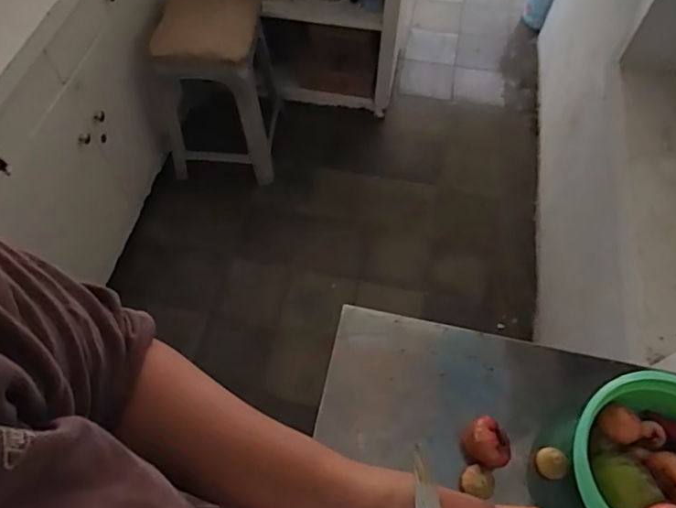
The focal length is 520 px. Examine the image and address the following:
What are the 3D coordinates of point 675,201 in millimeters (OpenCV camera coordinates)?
(635, -100, 1019)

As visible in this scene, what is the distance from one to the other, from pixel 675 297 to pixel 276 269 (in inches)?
42.16

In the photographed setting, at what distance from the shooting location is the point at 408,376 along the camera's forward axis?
0.693 meters

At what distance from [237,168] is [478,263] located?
840 mm

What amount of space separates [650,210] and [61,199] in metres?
1.347

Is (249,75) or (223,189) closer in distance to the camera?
(249,75)

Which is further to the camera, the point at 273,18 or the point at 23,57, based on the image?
the point at 273,18

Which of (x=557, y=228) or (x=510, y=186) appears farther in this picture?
(x=510, y=186)

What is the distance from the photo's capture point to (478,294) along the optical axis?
1602 millimetres

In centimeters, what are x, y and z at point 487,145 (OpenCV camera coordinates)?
(52.0, -38.4, 186.3)

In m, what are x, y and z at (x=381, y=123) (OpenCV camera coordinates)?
(0.159, -0.485, 1.938)

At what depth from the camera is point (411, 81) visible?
2.082 metres

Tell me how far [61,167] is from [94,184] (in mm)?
104

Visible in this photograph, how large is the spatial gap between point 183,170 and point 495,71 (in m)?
1.290

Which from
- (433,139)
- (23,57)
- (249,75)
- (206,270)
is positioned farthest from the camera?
(433,139)

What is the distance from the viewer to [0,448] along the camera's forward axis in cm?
17.9

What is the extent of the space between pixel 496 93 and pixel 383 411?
5.537 feet

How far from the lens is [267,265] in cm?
165.8

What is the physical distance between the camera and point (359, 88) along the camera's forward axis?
1.809 m

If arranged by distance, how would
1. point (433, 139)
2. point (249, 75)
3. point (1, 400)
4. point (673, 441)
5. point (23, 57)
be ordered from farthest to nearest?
point (433, 139) > point (249, 75) > point (23, 57) > point (673, 441) > point (1, 400)

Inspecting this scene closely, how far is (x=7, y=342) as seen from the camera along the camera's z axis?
0.222 metres

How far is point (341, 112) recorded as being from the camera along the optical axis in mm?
1932

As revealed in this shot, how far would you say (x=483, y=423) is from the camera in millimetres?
623
